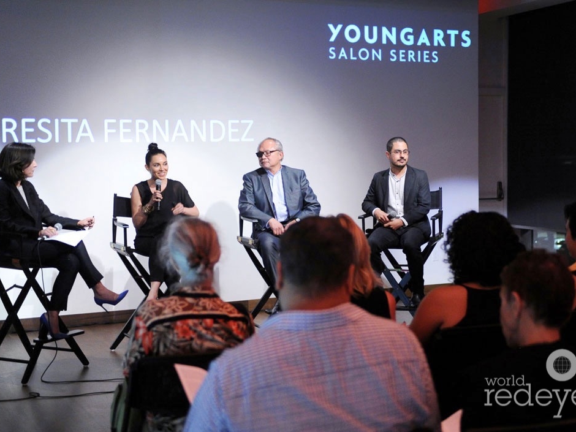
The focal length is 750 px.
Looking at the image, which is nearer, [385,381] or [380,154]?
[385,381]

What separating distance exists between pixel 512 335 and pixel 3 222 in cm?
382

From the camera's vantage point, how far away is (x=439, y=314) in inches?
98.6

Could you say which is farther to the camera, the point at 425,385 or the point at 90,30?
the point at 90,30

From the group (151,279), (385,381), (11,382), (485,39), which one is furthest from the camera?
(485,39)

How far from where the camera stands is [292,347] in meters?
1.55

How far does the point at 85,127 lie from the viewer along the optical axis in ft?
20.3

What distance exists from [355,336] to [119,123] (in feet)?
16.6

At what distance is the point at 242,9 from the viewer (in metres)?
6.73

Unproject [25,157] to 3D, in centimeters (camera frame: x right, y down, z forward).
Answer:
(-173, -38, 492)

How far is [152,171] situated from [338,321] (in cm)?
433

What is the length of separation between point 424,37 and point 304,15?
1.32 meters

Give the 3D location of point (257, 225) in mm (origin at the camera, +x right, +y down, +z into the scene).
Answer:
(-250, 79, 6052)

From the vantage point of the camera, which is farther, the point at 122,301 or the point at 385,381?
the point at 122,301

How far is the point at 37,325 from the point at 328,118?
127 inches

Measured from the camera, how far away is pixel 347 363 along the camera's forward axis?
1575mm

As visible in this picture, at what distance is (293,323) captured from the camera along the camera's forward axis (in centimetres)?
157

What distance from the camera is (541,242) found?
28.3 ft

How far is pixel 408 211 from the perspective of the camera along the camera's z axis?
21.0 ft

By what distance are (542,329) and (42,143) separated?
5021 mm

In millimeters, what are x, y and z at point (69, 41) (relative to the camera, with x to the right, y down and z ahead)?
(-1782, -1424, 6092)

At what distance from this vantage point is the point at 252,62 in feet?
22.3

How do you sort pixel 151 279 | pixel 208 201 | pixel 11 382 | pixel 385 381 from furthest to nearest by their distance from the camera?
pixel 208 201, pixel 151 279, pixel 11 382, pixel 385 381
